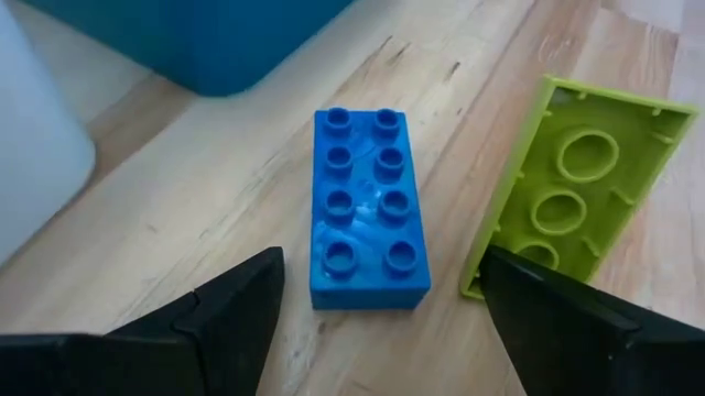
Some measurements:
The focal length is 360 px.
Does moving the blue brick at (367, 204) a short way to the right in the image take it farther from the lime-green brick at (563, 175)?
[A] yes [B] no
B
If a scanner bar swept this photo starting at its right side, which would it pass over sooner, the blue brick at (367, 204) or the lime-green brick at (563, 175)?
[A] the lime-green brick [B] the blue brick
A
